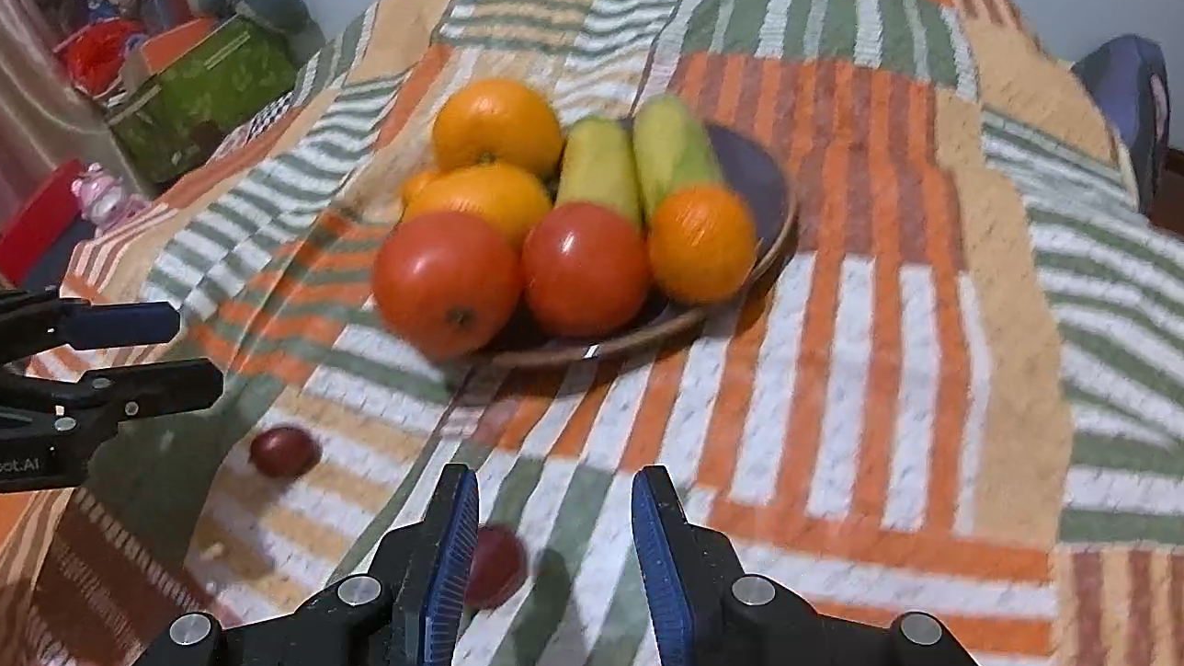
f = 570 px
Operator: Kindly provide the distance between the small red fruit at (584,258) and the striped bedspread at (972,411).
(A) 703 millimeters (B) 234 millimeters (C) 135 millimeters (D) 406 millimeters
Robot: C
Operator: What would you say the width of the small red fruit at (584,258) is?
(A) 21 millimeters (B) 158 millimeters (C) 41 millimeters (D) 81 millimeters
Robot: C
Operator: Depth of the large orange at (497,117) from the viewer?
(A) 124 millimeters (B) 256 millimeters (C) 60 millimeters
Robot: B
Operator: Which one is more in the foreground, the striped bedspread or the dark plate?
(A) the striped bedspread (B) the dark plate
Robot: A
